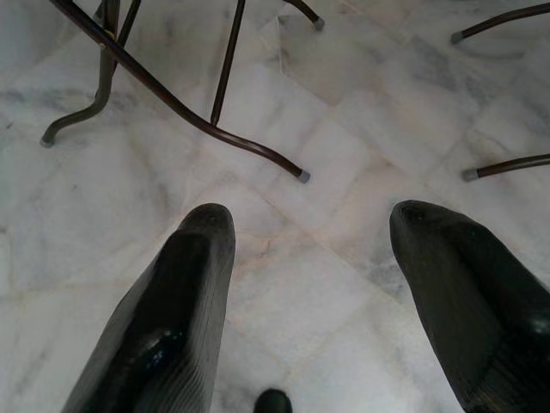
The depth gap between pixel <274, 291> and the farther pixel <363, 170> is 105 mm.
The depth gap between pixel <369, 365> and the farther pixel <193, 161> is 181 mm.
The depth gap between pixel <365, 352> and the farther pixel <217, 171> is 158 mm.
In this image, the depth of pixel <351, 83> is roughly 885 mm.
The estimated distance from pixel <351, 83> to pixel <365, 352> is 633 mm.
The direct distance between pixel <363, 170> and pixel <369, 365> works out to 408 mm.
